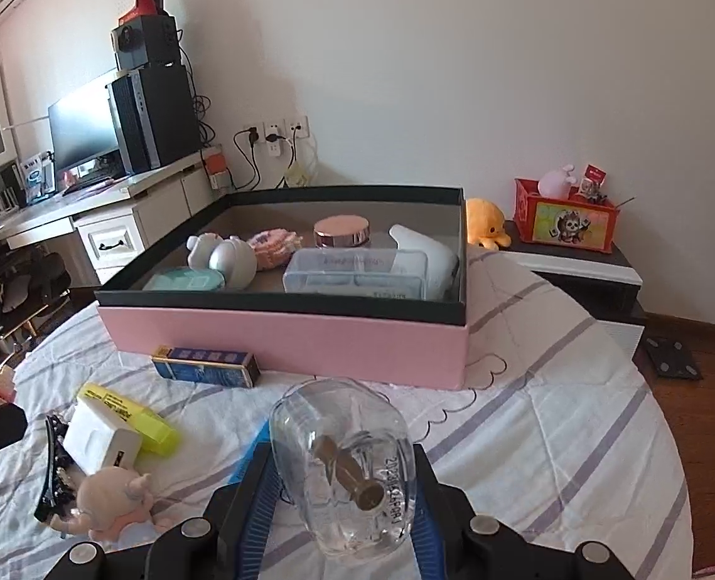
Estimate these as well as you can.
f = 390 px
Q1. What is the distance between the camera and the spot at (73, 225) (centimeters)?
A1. 105.5 cm

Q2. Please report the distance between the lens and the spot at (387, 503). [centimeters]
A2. 9.1 cm

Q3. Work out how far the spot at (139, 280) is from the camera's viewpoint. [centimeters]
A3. 31.6 cm

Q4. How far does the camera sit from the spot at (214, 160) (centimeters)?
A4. 134.2 cm

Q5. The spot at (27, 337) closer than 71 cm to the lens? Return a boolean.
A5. false

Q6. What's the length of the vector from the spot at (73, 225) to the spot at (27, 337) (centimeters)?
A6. 86.4 cm

